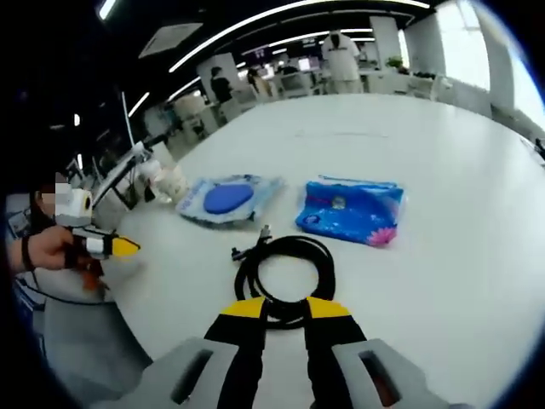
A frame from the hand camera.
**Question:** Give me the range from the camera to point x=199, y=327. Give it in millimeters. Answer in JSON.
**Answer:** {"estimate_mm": 163}

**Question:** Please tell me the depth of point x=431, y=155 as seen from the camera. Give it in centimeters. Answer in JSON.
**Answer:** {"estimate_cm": 25.8}

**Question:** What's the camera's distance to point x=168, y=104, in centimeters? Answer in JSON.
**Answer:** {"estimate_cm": 338.5}

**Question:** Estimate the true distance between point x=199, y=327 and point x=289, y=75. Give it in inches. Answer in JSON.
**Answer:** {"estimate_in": 111.8}

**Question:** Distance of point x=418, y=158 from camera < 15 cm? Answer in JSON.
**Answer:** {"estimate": false}

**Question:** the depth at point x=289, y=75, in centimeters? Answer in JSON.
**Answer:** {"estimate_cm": 204.9}

